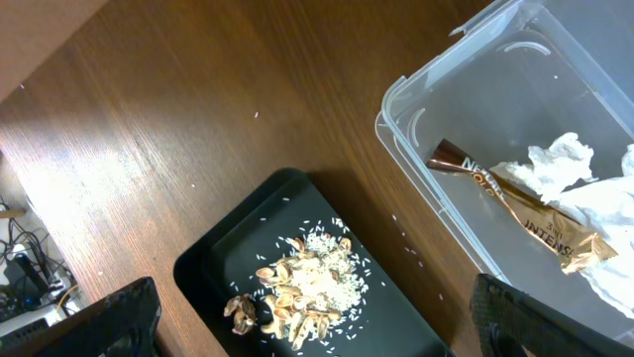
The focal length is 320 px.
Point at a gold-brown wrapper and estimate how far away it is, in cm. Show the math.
Pixel: (578, 244)
Edge pixels: (440, 143), (595, 263)
Size in the image = √((595 − 440)² + (263 − 143)²) = 196 px
Actual size ≈ 16.2 cm
Distance from the camera = focal length × actual size ÷ size in the image = 320 × 16.2 ÷ 196 = 26.4 cm
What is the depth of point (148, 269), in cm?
39.0
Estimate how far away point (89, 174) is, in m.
0.399
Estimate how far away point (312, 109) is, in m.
0.345
